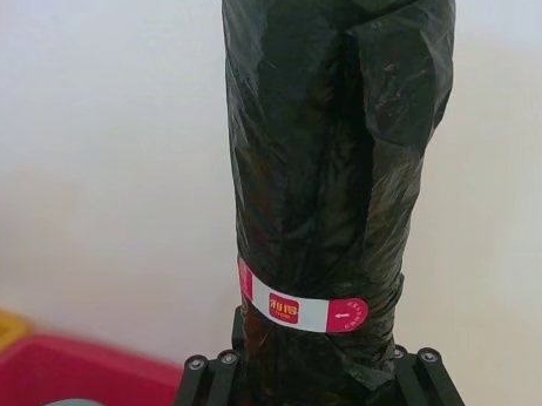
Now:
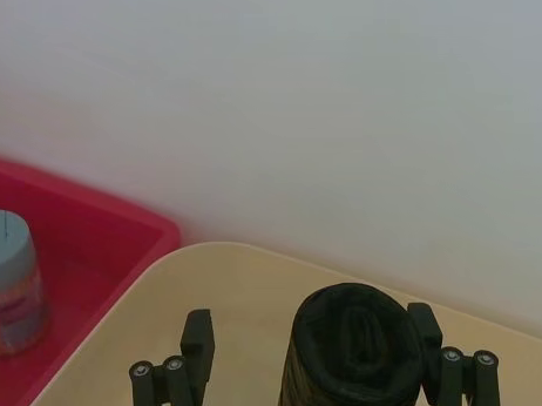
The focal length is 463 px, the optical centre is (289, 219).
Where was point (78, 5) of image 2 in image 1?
[163, 191]
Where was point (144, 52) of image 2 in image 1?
[227, 228]
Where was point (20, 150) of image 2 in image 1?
[87, 328]
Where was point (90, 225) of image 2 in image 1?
[162, 404]
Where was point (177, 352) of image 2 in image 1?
out of view
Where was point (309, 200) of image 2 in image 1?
hidden
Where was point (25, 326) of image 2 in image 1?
out of view
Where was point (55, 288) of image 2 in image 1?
out of view
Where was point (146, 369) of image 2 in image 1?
on the gripper
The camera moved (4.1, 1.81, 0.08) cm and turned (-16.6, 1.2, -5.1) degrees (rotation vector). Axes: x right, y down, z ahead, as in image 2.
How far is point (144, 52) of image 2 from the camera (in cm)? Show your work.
Same point in image 1: (227, 228)
Lens distortion: small
With the camera's turn undone = (227, 228) rotated by (16.6, -1.2, 5.1) degrees = (220, 84)
Disparity in x = 220 - 144 = 76 px
Pixels from centre = 220 - 289 = -69 px
Depth = (focal length · move right - pixels from centre · move ahead) / disparity = (463 · 4.1 - (-69) · 0.08) / 76 = (1898.3 - (-5.52)) / 76 = 1903.82 / 76 = 25.1 cm
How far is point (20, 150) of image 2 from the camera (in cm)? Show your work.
Same point in image 1: (87, 328)
Lens distortion: small
With the camera's turn undone = (87, 328) rotated by (16.6, -1.2, 5.1) degrees = (77, 174)
Disparity in x = 77 - 20 = 57 px
Pixels from centre = 77 - 289 = -212 px
Depth = (focal length · move right - pixels from centre · move ahead) / disparity = (463 · 4.1 - (-212) · 0.08) / 57 = (1898.3 - (-16.96)) / 57 = 1915.26 / 57 = 33.6 cm
